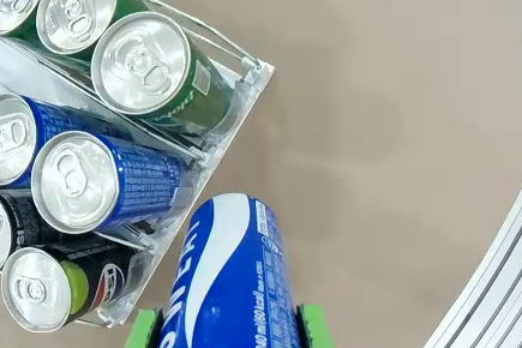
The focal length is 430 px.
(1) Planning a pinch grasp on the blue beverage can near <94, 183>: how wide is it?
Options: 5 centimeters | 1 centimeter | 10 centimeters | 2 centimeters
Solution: 5 centimeters
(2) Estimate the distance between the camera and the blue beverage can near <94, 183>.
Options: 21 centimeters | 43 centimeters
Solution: 21 centimeters
